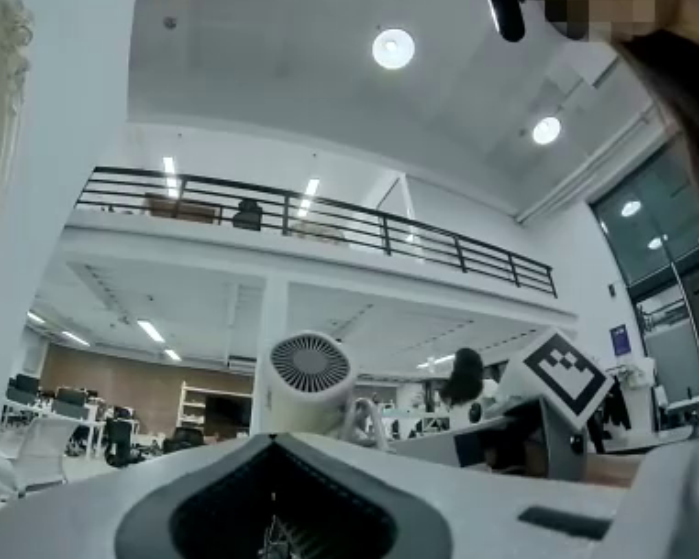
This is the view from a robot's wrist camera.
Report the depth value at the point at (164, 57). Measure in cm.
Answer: Around 293.3 cm.
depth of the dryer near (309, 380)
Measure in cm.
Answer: Around 18.3 cm.
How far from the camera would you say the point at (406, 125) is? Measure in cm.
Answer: Around 462.0 cm.
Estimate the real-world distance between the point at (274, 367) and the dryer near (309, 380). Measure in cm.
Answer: Around 2.6 cm.
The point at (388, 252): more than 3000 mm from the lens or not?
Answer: Yes.
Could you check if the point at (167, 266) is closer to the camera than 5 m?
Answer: Yes.
